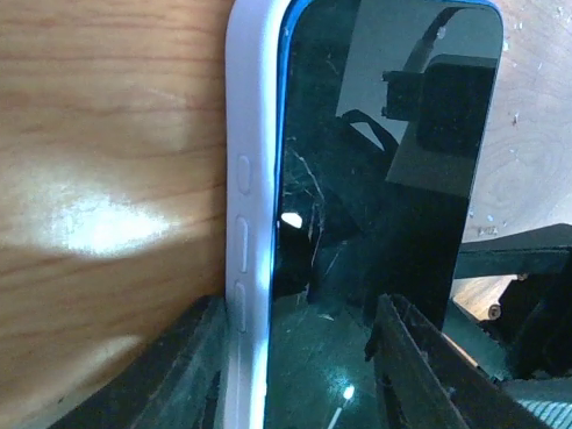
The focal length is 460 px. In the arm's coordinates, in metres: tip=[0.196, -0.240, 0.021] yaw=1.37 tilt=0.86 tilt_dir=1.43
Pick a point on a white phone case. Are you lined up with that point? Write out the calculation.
White phone case: pixel (249, 167)
Going straight down, the gripper lands at: (301, 323)
Offset right in the picture ≈ -0.007 m
Offset up in the picture ≈ 0.035 m
Picture right, in the arm's axes = (cos(yaw), sin(yaw)) = (cos(1.37), sin(1.37)) = (0.199, 0.980)
Picture up, in the arm's axes = (-sin(yaw), cos(yaw)) = (-0.980, 0.199)
Move = offset right · picture right + offset up · picture up = -0.007 · (0.199, 0.980) + 0.035 · (-0.980, 0.199) = (-0.036, 0.000) m
Target = tip + move = (0.196, -0.240) + (-0.036, 0.000) = (0.160, -0.240) m
Length of the move = √((-0.036)² + 0.000²) = 0.036 m
Lined up (within 0.02 m)? 0.036 ≥ 0.02, so no
